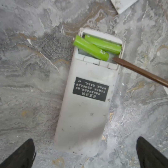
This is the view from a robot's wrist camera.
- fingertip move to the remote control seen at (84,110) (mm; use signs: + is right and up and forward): 1, 11, 31
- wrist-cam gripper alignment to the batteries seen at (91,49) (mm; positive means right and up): 8, 68
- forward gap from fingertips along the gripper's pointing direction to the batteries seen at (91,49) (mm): 51
